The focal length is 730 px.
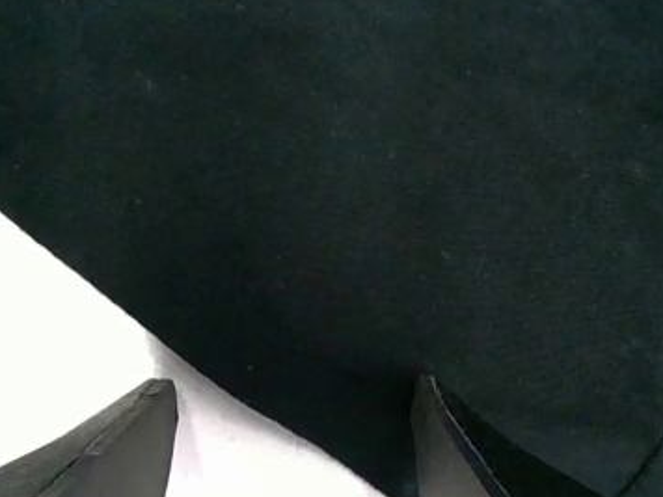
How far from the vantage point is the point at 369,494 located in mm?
152

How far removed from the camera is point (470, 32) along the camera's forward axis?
0.440ft

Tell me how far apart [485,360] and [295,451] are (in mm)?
44

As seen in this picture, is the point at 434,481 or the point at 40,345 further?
the point at 40,345

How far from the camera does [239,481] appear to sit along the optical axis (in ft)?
0.495

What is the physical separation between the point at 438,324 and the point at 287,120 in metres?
0.049

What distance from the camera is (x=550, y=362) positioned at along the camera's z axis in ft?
0.476

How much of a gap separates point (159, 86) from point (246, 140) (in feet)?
0.060

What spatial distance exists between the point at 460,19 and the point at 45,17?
7.3 cm

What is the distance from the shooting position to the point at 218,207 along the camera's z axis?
0.138 m

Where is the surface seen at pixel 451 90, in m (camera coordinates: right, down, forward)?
(0.022, -0.029, 0.136)

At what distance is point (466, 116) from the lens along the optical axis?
13.7 centimetres

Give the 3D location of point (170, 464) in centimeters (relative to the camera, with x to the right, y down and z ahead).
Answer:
(-3.2, 4.2, 14.0)

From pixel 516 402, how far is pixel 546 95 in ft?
0.197

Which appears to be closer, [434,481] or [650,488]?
[434,481]

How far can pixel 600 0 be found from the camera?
0.134 meters

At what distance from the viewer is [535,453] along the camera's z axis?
0.486 ft

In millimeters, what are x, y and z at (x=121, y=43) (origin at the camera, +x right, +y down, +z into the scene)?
(-37, -36, 132)

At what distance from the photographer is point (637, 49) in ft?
0.443

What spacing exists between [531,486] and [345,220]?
0.066m
